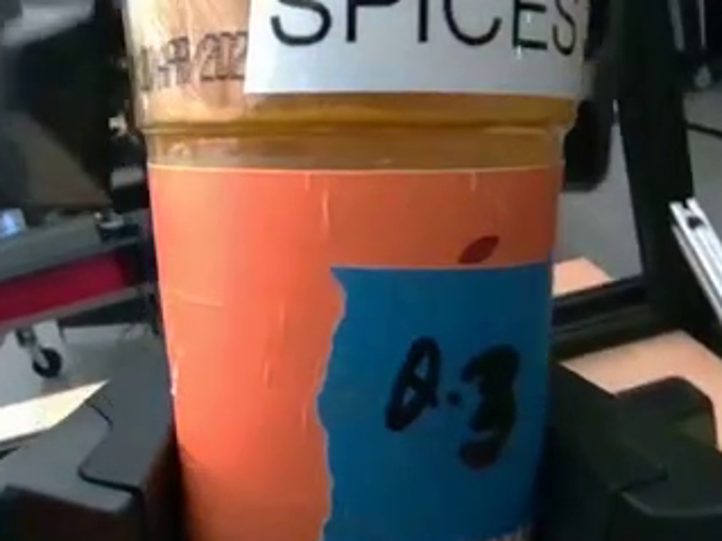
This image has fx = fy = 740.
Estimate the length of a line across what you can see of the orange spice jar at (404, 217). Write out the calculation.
Actual span ≈ 3.5 cm
Endpoints: (155, 217), (557, 217)
Span in pixels = 557 − 155 = 402 px
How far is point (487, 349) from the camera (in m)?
0.06
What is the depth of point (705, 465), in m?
0.06
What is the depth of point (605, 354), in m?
0.58
